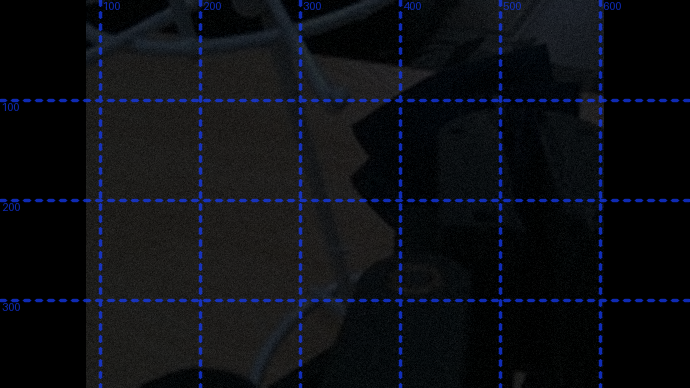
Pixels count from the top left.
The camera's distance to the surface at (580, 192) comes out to 8.0 cm.
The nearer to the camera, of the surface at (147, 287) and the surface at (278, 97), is the surface at (147, 287).
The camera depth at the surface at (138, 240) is 44.0 cm.
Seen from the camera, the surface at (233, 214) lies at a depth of 44.1 cm.
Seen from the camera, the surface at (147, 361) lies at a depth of 36.9 cm.
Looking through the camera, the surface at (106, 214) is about 46.6 cm away.
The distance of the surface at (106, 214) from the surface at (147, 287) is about 8.0 cm.
